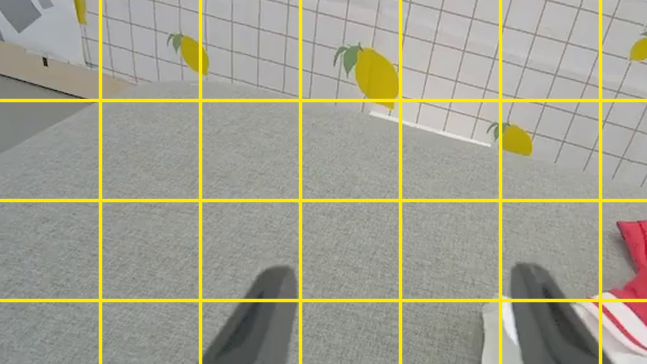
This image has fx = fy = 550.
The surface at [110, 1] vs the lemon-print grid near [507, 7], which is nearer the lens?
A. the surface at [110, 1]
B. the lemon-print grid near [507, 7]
B
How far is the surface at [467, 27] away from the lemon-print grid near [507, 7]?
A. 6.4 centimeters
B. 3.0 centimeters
A
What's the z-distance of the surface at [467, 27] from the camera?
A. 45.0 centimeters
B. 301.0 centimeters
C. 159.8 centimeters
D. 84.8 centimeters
D
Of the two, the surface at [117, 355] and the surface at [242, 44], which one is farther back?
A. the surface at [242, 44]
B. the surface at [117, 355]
A
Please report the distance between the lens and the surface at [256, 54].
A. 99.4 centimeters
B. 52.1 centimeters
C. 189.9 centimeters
A
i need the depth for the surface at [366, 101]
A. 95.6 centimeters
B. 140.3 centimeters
A
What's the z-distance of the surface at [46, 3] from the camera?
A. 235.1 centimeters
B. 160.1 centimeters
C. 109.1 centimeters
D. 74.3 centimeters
C
